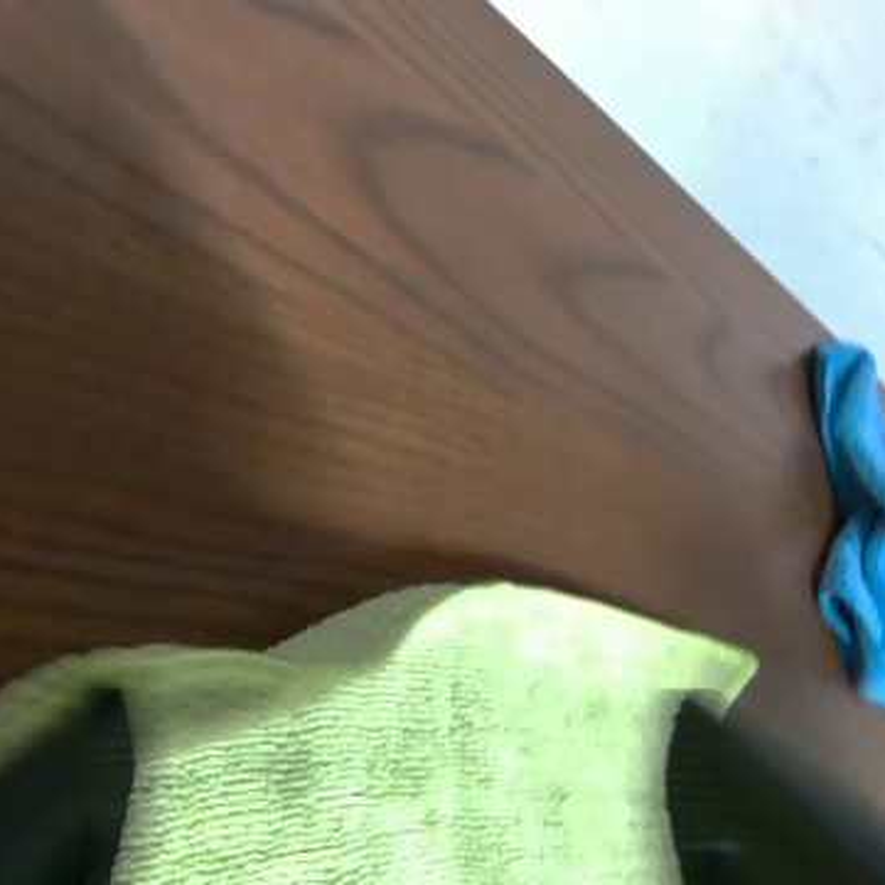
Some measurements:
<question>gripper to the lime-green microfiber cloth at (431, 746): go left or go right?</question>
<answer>Compared with the jaws, the lime-green microfiber cloth at (431, 746) is off to the right.</answer>
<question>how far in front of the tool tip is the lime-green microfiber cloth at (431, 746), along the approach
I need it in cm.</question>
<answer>The lime-green microfiber cloth at (431, 746) lies ahead of the gripper tips, along the gripper axis, by 7.6 cm.</answer>
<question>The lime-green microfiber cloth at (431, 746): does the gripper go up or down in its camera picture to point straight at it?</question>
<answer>To point straight at the lime-green microfiber cloth at (431, 746), the robot's hand shifts in its camera picture down.</answer>
